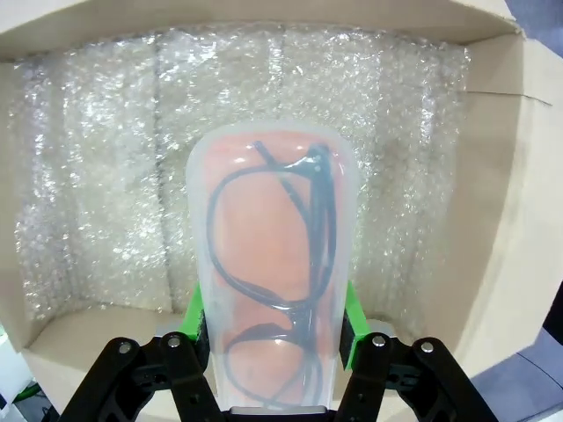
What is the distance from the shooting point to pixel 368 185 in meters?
0.234

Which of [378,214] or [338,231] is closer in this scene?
[338,231]

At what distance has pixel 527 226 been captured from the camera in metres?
0.156

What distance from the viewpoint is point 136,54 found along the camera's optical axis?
0.201m

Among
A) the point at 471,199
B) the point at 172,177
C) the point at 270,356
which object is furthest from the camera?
the point at 172,177

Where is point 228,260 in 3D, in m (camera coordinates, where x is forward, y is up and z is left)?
(0.113, -0.015, 0.019)

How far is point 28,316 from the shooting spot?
21.2 centimetres

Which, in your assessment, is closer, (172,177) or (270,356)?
(270,356)

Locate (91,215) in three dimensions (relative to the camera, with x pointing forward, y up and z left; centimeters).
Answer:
(24.6, 0.2, 16.6)

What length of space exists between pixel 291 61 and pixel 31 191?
0.239m

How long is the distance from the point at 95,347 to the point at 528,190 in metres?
0.341

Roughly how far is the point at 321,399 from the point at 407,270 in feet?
0.484

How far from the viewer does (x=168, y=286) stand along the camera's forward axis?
0.889ft

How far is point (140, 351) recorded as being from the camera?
0.093 m

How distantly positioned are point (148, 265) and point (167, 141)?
0.362ft

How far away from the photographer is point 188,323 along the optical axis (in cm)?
11.2

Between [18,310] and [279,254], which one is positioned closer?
[279,254]

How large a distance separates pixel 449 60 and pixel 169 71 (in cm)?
20.1

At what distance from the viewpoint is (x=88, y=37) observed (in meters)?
0.178

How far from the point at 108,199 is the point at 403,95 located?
0.248m

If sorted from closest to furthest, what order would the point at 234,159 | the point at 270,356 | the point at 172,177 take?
the point at 234,159 < the point at 270,356 < the point at 172,177

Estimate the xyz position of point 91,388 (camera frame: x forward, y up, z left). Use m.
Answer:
(0.072, -0.050, 0.056)

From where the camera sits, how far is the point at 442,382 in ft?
0.258
